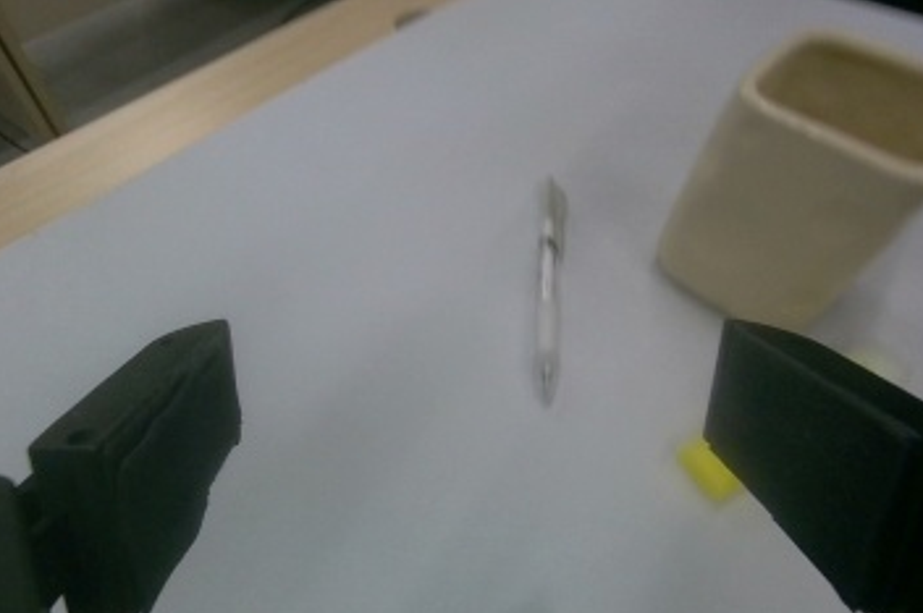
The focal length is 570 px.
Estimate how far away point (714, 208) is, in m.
0.252
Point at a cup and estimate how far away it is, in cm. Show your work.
Pixel: (837, 145)
Opposite edges: (735, 98), (882, 244)
Apparent span = √((882 − 735)² + (244 − 98)²) = 207 px
Real span ≈ 8.0 cm
Distance = focal length × real span ÷ apparent span = 570 × 8.0 ÷ 207 = 22.0 cm
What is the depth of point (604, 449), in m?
0.248
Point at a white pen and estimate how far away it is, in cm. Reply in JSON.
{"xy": [554, 210], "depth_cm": 32.2}
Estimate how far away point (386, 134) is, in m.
0.371
